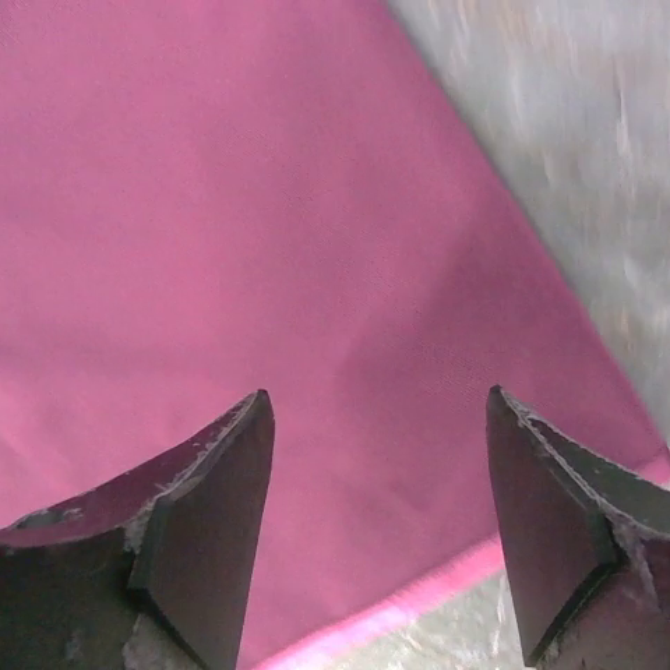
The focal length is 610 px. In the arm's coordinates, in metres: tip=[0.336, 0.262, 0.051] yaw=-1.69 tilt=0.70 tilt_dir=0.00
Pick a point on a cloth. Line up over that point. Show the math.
Cloth: pixel (155, 205)
Where the gripper would land: (393, 365)
Offset right in the picture ~ -0.073 m
Offset up in the picture ~ 0.050 m
Picture right, in the arm's axes = (cos(yaw), sin(yaw)) = (cos(-1.69), sin(-1.69)) = (-0.119, -0.993)
Picture up, in the arm's axes = (-sin(yaw), cos(yaw)) = (0.993, -0.119)
Move = offset right * picture right + offset up * picture up = -0.073 * (-0.119, -0.993) + 0.050 * (0.993, -0.119) = (0.058, 0.067) m
Goal = tip + move = (0.336, 0.262) + (0.058, 0.067) = (0.394, 0.329) m
Length of the move = sqrt(0.058**2 + 0.067**2) = 0.089 m
Lined up before moving (within 0.02 m)? 0.089 >= 0.02, so no
